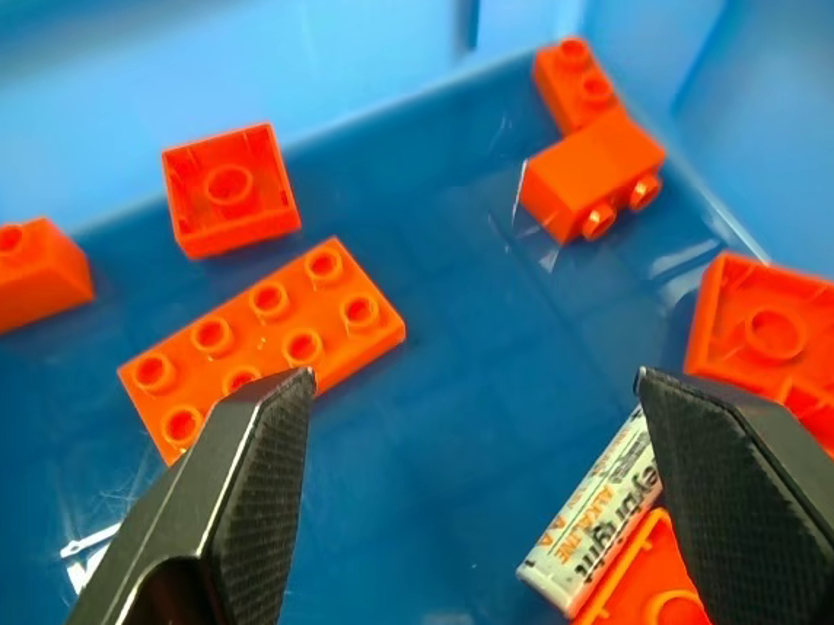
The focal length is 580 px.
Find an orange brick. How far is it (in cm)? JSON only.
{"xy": [318, 313], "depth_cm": 13.4}
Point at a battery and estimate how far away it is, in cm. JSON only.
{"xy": [588, 532], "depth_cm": 11.2}
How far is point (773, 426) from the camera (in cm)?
7.2
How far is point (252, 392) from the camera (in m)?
0.085
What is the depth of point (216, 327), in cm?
13.2
